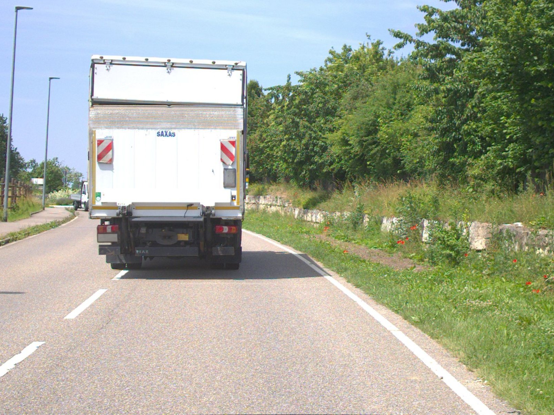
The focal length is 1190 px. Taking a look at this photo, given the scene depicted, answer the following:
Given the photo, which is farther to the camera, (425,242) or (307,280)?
(425,242)

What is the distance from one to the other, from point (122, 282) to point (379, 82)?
3484 cm

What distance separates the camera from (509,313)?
1438 cm

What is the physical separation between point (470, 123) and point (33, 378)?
23379mm

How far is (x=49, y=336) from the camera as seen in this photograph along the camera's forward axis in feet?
39.1

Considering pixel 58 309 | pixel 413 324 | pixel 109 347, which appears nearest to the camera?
pixel 109 347

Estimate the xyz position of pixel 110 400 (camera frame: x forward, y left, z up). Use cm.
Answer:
(842, 118, -136)

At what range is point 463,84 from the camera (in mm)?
30729

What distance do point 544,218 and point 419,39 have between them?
1411 centimetres

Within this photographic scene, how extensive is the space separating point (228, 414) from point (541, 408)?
6.99 feet

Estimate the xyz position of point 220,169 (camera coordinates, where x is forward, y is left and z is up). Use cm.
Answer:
(1888, 90, 60)

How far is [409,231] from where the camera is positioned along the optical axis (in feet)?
98.5

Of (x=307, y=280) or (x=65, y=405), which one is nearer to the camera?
(x=65, y=405)

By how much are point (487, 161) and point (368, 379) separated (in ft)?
71.4

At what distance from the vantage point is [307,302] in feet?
51.3

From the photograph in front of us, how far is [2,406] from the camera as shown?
8.24m

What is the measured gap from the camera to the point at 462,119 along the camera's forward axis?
31086mm

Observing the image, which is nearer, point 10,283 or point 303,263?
point 10,283

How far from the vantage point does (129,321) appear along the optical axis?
13332mm

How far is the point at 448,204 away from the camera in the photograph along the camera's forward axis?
97.0ft

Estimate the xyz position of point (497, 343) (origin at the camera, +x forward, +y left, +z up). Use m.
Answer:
(11.12, -2.06, -1.27)

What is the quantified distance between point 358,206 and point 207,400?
3549 centimetres

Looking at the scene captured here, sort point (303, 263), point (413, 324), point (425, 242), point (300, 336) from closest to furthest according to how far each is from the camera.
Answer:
point (300, 336) → point (413, 324) → point (303, 263) → point (425, 242)
